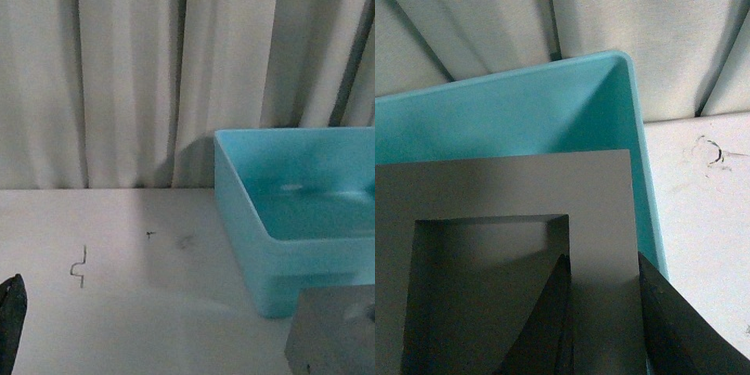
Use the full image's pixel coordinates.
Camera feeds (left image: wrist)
**How close are the fingertips to the round-recess cube at (x=339, y=359), distance-wise?
(a) 241 millimetres (b) 521 millimetres**
(a)

